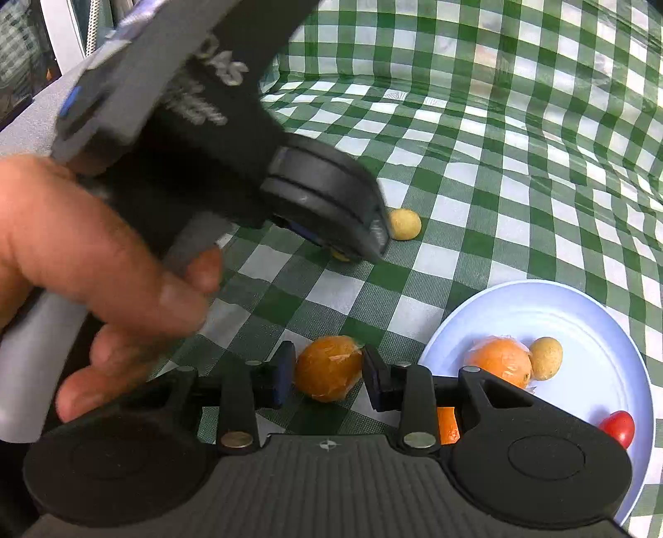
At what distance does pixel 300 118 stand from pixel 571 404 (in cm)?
43.1

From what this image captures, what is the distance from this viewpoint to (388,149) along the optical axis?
0.32 meters

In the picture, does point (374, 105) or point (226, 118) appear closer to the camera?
point (226, 118)

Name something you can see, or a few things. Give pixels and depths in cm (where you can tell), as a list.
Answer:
- yellow fruit (341,255)
- wrapped orange (328,367): 13.5 cm

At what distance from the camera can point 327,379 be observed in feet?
0.44

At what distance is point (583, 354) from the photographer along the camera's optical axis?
0.17 meters

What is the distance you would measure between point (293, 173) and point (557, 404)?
0.21m

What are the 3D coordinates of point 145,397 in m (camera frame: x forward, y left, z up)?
(0.073, 0.053, -0.035)

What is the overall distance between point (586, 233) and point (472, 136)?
188 millimetres

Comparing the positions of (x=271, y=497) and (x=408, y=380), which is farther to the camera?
(x=408, y=380)

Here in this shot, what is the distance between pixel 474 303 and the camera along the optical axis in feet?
0.60

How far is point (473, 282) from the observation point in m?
0.22

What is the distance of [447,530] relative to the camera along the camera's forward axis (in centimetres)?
3.2

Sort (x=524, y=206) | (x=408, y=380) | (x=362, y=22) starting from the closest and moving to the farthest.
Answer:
(x=408, y=380)
(x=524, y=206)
(x=362, y=22)

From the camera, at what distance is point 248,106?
7.2 cm

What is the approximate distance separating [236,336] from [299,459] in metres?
0.17

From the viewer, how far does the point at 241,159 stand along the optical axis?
3.11 inches

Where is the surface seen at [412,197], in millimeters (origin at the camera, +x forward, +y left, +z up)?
(281, -79, 76)
